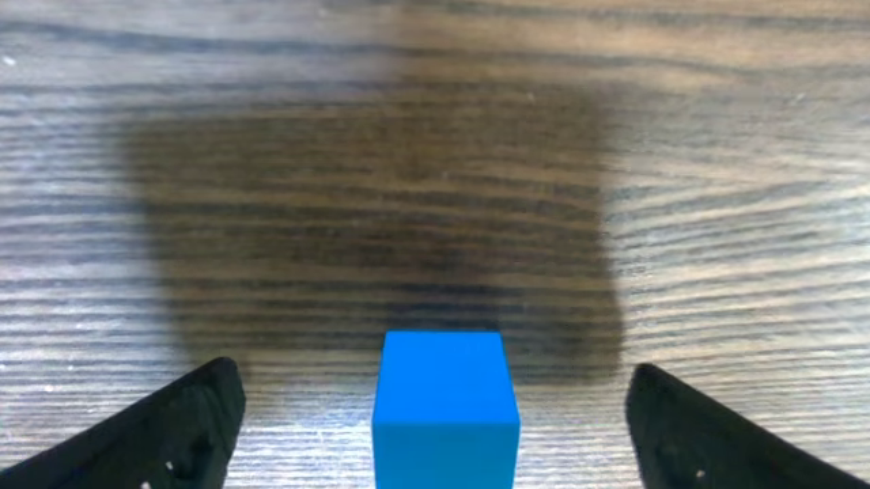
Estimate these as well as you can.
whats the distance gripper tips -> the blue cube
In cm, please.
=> approx 2.5 centimeters
